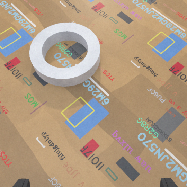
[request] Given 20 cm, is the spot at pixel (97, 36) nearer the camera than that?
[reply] No
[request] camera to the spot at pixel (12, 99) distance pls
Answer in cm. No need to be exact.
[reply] The depth is 36 cm.
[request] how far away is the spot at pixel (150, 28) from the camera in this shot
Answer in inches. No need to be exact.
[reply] 16 in.
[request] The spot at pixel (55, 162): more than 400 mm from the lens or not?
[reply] No
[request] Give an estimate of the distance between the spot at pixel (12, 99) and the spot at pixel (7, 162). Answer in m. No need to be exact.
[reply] It's about 0.10 m.
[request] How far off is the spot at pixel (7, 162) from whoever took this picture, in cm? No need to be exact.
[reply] It's roughly 32 cm from the lens.
